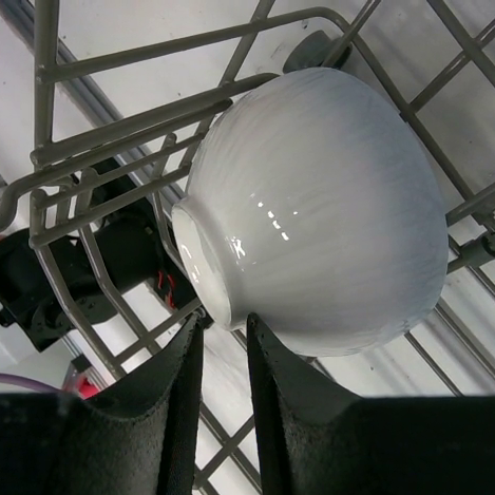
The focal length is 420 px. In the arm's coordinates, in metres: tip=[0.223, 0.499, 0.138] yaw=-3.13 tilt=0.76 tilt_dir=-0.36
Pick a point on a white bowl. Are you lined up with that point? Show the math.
White bowl: at (318, 211)
Spot straight below the gripper: (227, 309)
Gap right in the image ≈ 0.021 m
Gap up in the image ≈ 0.041 m
Image right, in the arm's axes = (cos(yaw), sin(yaw)) = (cos(-3.13), sin(-3.13)) = (-1.000, -0.012)
Image up, in the arm's axes = (-sin(yaw), cos(yaw)) = (0.012, -1.000)
Move = gap right * image right + gap up * image up = 0.021 * (-1.000, -0.012) + 0.041 * (0.012, -1.000) = (-0.021, -0.041) m
New position = tip + move = (0.223, 0.499) + (-0.021, -0.041) = (0.202, 0.458) m
Length of the move = sqrt((-0.021)^2 + (-0.041)^2) = 0.046 m
Lined up (within 0.02 m)? 0.046 >= 0.02, so no
